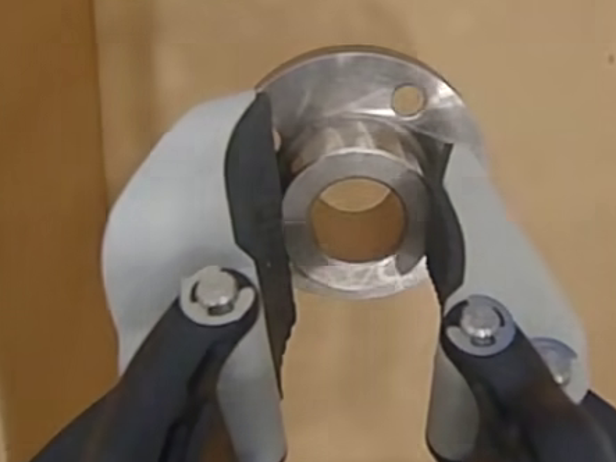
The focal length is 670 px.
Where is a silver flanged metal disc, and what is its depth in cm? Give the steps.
Location: (356, 116)
Endpoints: (360, 48), (400, 289)
Apparent span = √((400 − 360)² + (289 − 48)²) = 244 px
Actual span ≈ 5.2 cm
Depth = focal length × actual span / apparent span = 670 × 5.2 / 244 = 14.3 cm
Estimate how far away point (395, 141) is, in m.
0.14
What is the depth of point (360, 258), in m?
0.14
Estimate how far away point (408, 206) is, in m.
0.14
